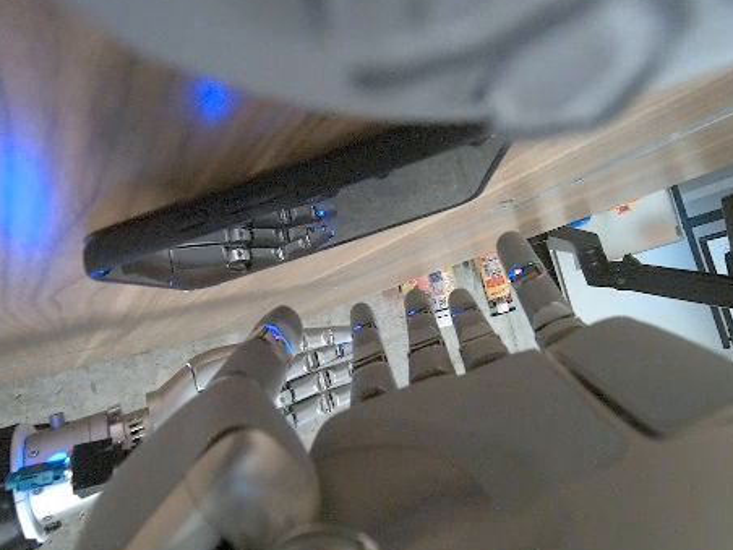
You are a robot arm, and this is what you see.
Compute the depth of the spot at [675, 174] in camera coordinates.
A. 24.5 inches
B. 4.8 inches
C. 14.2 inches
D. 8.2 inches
C
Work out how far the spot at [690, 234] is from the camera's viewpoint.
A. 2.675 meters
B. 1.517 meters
B
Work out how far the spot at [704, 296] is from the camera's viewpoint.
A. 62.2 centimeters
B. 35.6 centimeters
A
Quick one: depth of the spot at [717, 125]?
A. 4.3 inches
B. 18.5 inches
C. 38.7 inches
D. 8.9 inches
D
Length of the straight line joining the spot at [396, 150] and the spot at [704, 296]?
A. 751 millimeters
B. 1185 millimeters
A
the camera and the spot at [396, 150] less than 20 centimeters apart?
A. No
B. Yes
B
